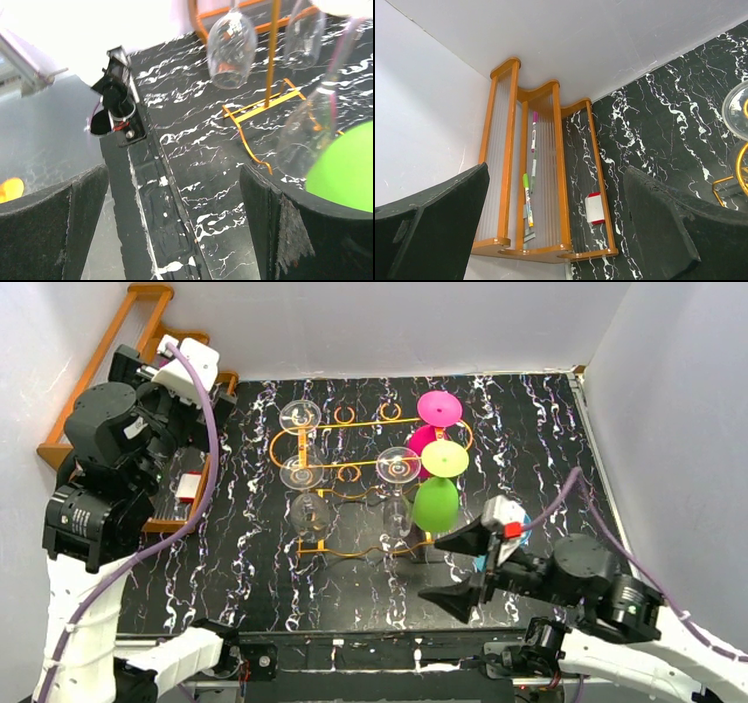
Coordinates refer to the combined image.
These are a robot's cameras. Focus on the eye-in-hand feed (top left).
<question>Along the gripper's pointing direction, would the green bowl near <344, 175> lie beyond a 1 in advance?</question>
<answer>no</answer>
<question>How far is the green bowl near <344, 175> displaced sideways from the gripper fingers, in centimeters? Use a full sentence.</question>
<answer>I need to move sideways to line up with the green bowl near <344, 175>, and the move is 14 cm right.</answer>
